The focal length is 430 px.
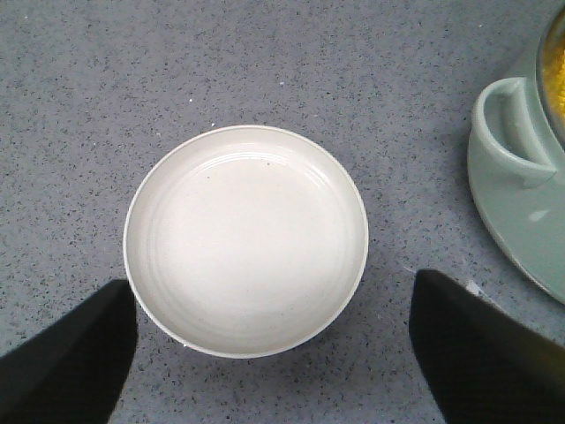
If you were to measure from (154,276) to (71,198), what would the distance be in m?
0.116

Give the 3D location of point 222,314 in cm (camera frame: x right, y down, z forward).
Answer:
(-3.7, 9.2, 34.0)

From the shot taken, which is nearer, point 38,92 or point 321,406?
point 321,406

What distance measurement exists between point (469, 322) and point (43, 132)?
43.4 cm

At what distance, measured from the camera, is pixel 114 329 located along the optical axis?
10.5cm

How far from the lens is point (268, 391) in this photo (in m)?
0.325

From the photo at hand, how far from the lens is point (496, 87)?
29.1 cm

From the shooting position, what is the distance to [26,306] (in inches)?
14.07

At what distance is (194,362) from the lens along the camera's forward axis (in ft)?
1.098

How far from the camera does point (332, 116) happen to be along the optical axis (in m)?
0.431

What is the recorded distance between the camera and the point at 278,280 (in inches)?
13.86

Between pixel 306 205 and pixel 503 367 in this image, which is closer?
pixel 503 367

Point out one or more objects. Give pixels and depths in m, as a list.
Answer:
- white plate (245, 238): 0.368 m

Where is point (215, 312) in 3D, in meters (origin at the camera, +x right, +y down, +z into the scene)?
(-0.042, 0.091, 0.341)

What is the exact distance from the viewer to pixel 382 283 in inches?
14.13

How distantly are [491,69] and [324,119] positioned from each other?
0.597 ft

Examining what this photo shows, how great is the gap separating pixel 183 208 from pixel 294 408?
0.179 metres

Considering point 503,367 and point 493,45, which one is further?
point 493,45
